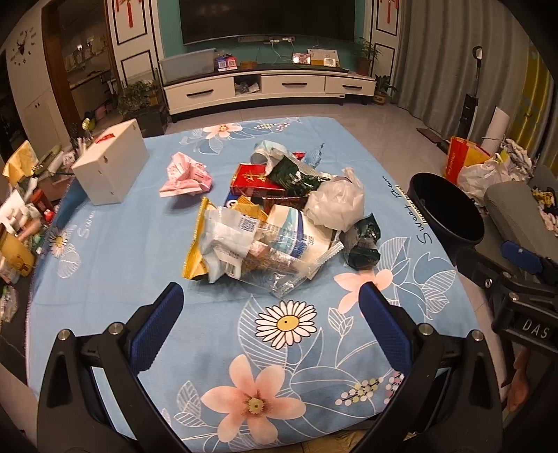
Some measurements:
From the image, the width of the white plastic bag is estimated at 76 mm.
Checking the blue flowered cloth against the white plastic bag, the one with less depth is the white plastic bag.
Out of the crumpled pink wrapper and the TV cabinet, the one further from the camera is the TV cabinet.
